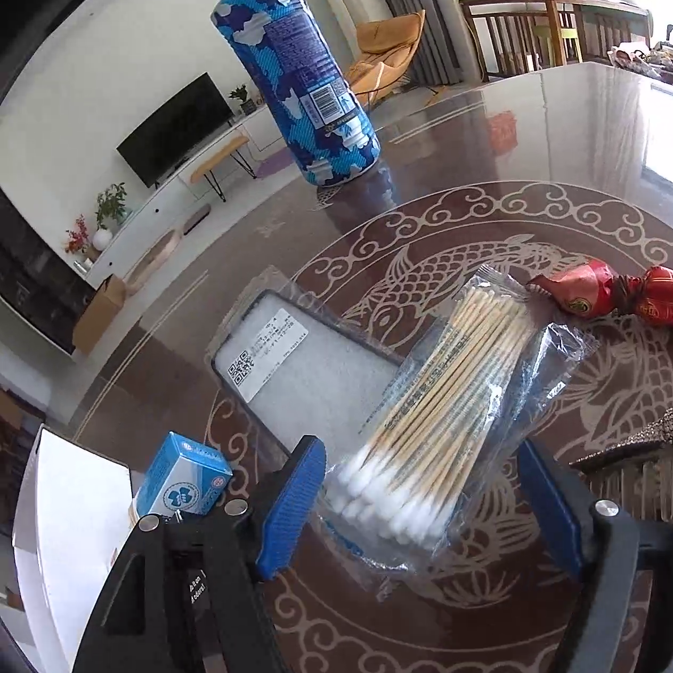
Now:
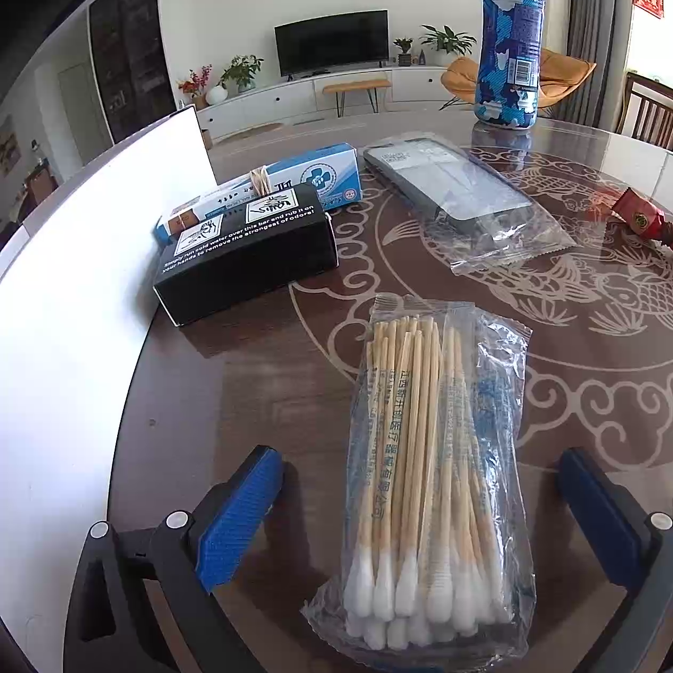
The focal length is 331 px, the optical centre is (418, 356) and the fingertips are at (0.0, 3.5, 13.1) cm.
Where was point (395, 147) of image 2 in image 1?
[236, 342]
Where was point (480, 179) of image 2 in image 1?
[344, 367]
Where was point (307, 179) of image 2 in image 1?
[170, 502]
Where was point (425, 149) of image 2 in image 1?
[268, 324]
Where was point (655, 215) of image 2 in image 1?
[597, 288]
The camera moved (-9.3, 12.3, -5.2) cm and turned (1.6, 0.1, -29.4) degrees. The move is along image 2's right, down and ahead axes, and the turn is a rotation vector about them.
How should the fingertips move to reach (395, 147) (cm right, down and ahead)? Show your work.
Same point in image 1: (236, 342)
Lens distortion: too large to triangulate
Depth by eye ≈ 26.2 cm
Right of the camera ≈ -2.2 cm
Down from the camera ≈ -19.3 cm
Offset = (right, down, depth) − fingertips = (-2.2, -19.3, 26.2) − (0.0, 3.5, 13.1) = (-2.2, -22.8, 13.1) cm
Between the fingers? no
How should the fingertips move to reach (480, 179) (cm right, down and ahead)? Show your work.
Same point in image 1: (344, 367)
Lens distortion: too large to triangulate
Depth by eye ≈ 22.5 cm
Right of the camera ≈ 4.7 cm
Down from the camera ≈ -13.6 cm
Offset = (right, down, depth) − fingertips = (4.7, -13.6, 22.5) − (0.0, 3.5, 13.1) = (4.7, -17.1, 9.4) cm
Between the fingers? no
